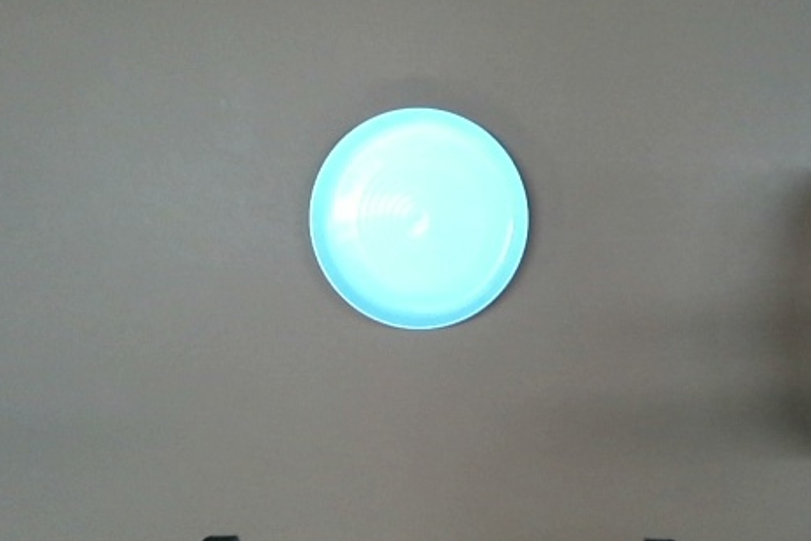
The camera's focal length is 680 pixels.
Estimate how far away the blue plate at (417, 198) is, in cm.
57.4
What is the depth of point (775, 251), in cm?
59.1
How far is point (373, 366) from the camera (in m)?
0.608
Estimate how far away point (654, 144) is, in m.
0.584
